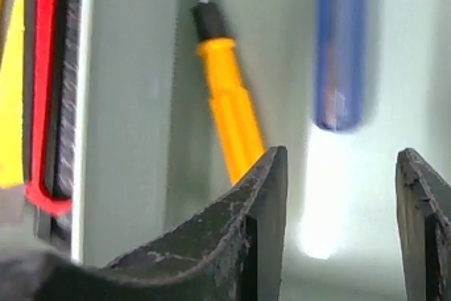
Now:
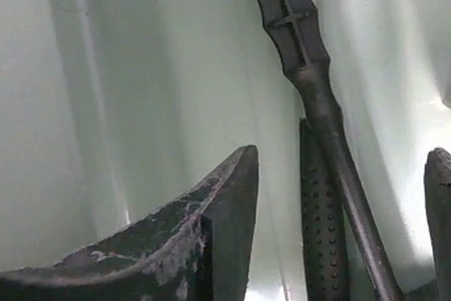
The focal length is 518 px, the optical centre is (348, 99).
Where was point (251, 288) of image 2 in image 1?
out of view
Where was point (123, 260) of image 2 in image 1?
on the gripper
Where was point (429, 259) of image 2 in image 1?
out of view
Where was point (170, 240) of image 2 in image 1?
on the gripper
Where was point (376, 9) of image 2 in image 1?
out of view
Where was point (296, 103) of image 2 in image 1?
out of view
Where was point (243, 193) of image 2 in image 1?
on the gripper
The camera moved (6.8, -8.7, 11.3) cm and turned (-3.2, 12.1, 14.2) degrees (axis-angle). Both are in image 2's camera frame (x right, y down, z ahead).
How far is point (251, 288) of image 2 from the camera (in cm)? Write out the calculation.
Match in image 1: out of view, so can't triangulate
Estimated depth: about 24.5 cm
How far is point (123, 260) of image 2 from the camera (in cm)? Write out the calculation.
Match in image 1: it moves with the camera, so can't triangulate
Estimated depth: about 7.4 cm
